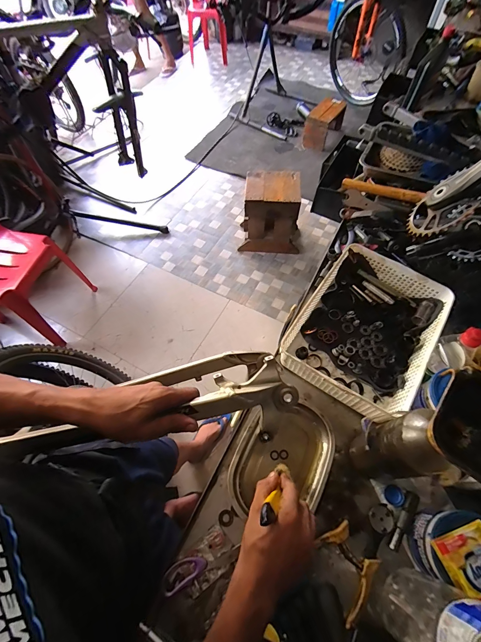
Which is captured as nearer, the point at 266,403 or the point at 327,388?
the point at 266,403

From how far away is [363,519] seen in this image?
1.610ft

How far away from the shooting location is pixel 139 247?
6.353 ft

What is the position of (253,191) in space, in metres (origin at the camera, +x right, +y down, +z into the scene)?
(0.069, -0.695, 1.569)

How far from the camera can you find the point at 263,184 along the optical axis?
5.177 feet

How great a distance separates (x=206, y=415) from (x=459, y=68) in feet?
5.632

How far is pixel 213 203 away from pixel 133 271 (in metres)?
0.776

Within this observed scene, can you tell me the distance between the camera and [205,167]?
2.298 metres

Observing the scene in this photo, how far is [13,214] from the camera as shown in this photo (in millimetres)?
1639

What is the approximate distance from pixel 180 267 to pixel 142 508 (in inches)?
59.20

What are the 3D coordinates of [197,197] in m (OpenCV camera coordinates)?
(-0.319, -0.924, 2.181)

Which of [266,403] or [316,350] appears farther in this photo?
[316,350]

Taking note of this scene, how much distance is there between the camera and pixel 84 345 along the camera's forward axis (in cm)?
157.4

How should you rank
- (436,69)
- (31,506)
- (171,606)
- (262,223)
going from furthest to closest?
(262,223)
(436,69)
(171,606)
(31,506)

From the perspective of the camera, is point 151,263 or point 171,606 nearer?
point 171,606

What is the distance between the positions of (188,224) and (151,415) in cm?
185.2

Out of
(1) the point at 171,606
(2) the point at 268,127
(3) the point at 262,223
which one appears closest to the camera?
(1) the point at 171,606

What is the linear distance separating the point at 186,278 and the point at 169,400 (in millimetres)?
1484

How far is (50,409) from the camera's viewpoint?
0.335 meters

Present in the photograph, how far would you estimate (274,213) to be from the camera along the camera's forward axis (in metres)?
1.654

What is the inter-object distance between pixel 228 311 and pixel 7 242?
3.666 ft

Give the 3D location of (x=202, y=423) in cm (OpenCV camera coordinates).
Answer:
(-17.7, 47.8, 135.9)

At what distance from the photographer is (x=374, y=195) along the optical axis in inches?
33.46
